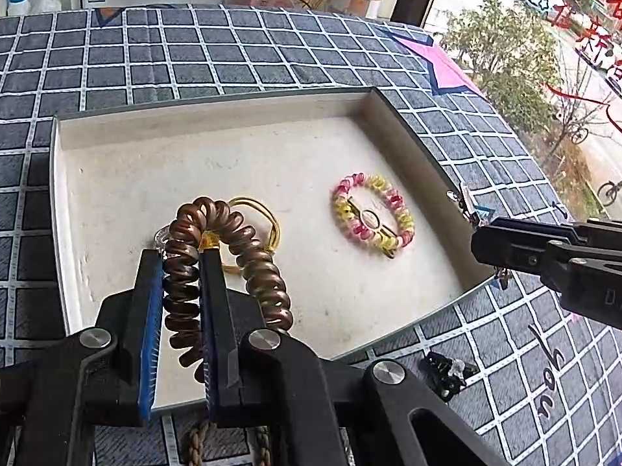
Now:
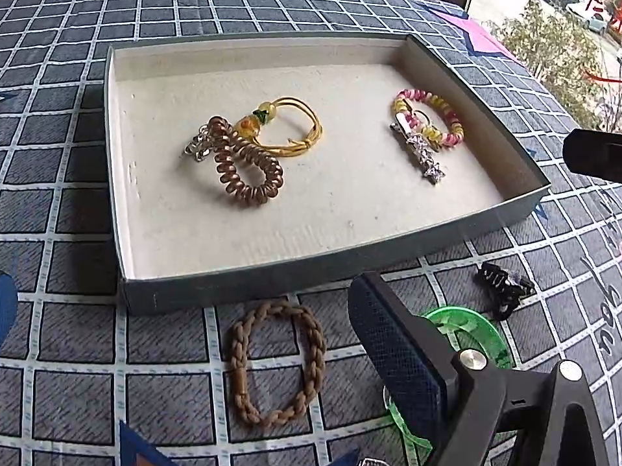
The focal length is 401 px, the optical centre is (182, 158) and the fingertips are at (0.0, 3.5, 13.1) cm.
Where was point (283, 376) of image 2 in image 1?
out of view
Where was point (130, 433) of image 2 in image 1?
out of view
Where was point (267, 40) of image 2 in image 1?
[223, 103]
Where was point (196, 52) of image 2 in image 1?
[147, 119]
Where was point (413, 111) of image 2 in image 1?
[372, 186]
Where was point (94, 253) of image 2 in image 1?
[53, 360]
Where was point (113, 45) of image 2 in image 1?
[59, 104]
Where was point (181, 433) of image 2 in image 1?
out of view
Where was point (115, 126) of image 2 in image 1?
[62, 212]
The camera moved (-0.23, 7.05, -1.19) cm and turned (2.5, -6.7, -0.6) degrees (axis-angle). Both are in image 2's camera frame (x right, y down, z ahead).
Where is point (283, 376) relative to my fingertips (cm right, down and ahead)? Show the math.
Same point in image 1: out of view, so can't triangulate
Depth: about 15.9 cm
Right of the camera: about 4.6 cm
Down from the camera: about 9.9 cm
From the fingertips = (right, down, depth) - fingertips = (4.6, 9.9, 15.9) - (0.0, 3.5, 13.1) = (4.6, 6.4, 2.8) cm
Between the fingers? no
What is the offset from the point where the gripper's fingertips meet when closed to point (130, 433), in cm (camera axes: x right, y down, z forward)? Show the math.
Same point in image 1: out of view, so can't triangulate
Depth: about 14.1 cm
Right of the camera: about -2.2 cm
Down from the camera: about 11.7 cm
From the fingertips = (right, down, depth) - fingertips = (-2.2, 11.7, 14.1) - (0.0, 3.5, 13.1) = (-2.2, 8.2, 1.0) cm
Between the fingers? no
